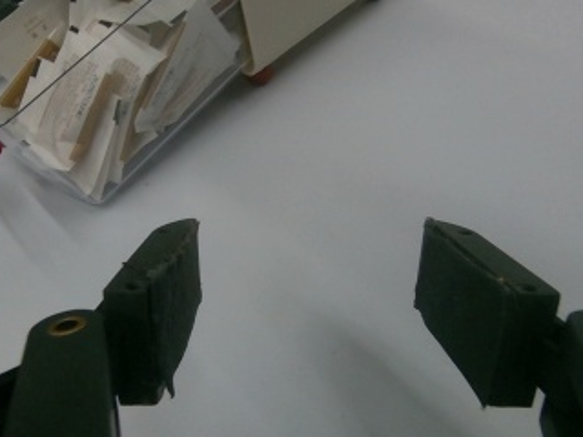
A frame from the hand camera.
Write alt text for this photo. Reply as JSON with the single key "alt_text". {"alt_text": "Two dark gripper fingers held open above a pale surface, with a clear container of paper packets at the upper left."}
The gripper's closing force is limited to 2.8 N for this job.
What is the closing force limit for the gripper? The closing force limit is 2.8 N.
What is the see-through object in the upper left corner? It is a clear plastic container filled with small paper packets.
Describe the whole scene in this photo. Two dark gripper fingers reach in from the left and right over a plain, pale surface. At the upper left is a clear container full of small paper packets, and next to it is part of a cream-coloured object with a small reddish foot.
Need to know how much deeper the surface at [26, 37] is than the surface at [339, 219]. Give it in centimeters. 5.1 centimetres
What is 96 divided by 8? It is 12.
